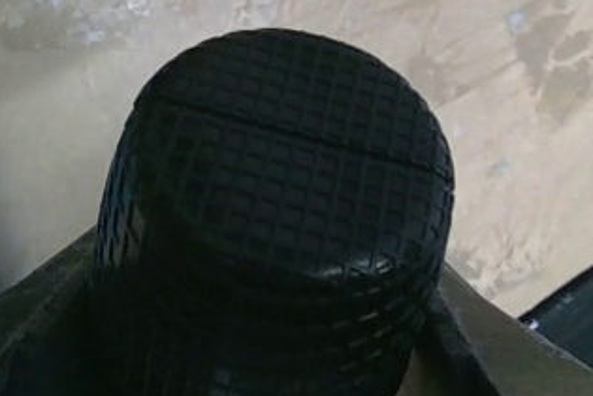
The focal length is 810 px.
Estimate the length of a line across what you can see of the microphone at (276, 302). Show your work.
True size ≈ 4.2 cm
Edges: (93, 272), (420, 327)
Size in pixels = √((420 − 93)² + (327 − 272)²) = 332 px
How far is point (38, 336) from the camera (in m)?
0.091
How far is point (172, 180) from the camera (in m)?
0.092
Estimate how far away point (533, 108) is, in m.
0.289
